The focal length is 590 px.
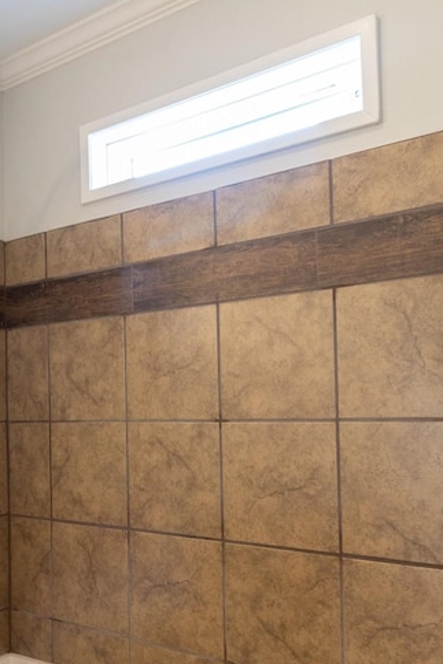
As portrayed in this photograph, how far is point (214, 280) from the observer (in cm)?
164

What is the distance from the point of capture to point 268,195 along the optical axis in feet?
5.24

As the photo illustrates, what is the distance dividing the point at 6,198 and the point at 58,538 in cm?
120

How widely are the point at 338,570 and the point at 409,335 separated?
576 millimetres

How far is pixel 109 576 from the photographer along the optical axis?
67.2 inches

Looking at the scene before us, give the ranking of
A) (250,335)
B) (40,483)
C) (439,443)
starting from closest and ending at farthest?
(439,443)
(250,335)
(40,483)

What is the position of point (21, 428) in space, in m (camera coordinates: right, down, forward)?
(-0.69, 0.34, 1.96)

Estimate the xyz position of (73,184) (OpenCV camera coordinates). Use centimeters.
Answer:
(-48, -47, 196)

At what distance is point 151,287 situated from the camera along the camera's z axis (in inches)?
68.6

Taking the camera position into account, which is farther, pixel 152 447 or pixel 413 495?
pixel 152 447

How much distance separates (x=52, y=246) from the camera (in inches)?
77.7

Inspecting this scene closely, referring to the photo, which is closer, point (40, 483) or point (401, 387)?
point (401, 387)

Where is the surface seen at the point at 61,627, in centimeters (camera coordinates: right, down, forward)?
(-51, 95, 178)

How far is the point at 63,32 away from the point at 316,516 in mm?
1680

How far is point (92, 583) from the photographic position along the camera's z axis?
1.73 metres

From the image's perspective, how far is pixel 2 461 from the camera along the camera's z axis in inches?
77.2

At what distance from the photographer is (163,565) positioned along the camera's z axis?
5.30ft

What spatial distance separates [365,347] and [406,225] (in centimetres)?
29

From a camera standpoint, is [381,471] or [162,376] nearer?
[381,471]

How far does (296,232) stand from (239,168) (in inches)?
10.1

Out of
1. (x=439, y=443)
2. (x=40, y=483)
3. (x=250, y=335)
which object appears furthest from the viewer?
(x=40, y=483)

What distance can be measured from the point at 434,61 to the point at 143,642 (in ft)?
5.47

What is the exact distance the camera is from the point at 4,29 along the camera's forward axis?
77.5 inches
